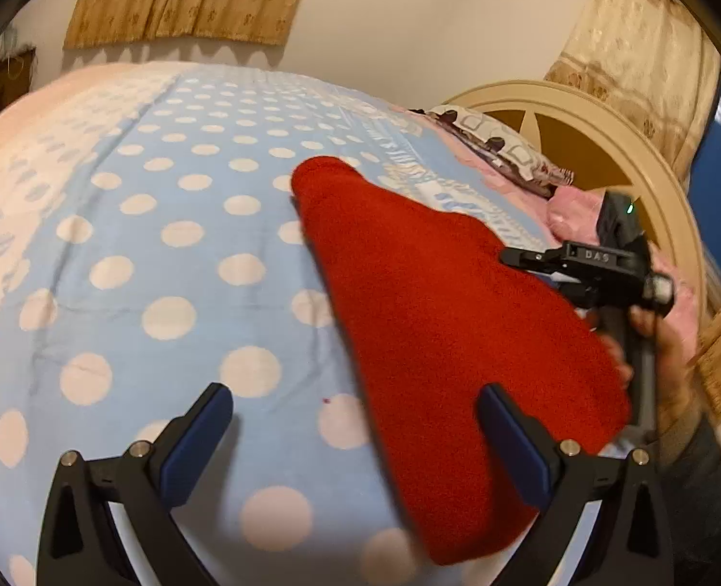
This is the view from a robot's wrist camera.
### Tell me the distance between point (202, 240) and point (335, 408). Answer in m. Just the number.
0.138

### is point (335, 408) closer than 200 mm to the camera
Yes

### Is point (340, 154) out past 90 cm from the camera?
No

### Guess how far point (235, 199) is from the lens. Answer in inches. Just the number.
8.7

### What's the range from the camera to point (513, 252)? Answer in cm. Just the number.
25.3

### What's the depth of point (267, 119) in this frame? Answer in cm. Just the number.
38.2

